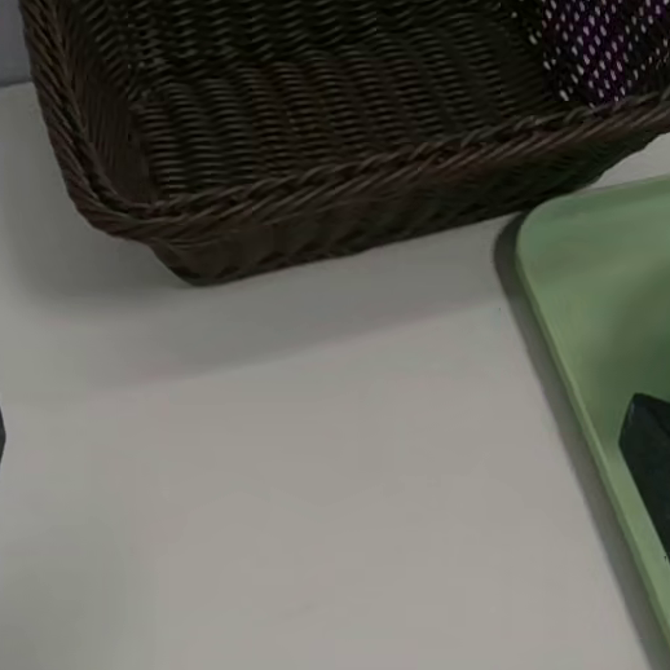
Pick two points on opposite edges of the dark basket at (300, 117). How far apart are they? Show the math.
Physical size ~ 26.0 cm
Opposite edges: (48, 129), (669, 129)
Apparent size = 669 - 48 = 621 px
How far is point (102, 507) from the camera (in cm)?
38.7
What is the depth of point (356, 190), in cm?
32.4
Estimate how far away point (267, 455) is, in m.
0.393
